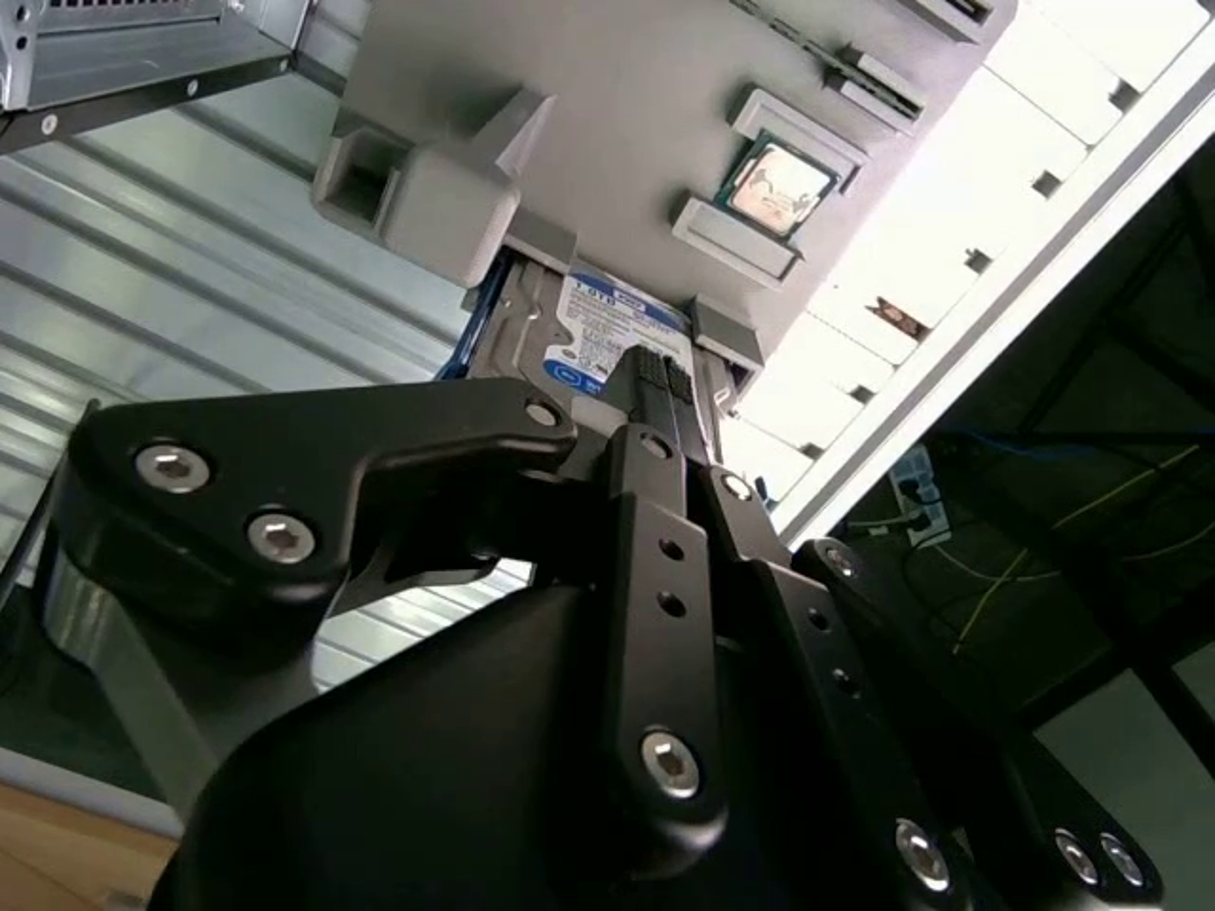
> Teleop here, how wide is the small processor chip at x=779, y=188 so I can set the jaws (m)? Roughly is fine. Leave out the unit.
0.03
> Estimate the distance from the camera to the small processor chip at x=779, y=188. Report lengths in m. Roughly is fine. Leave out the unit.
0.31
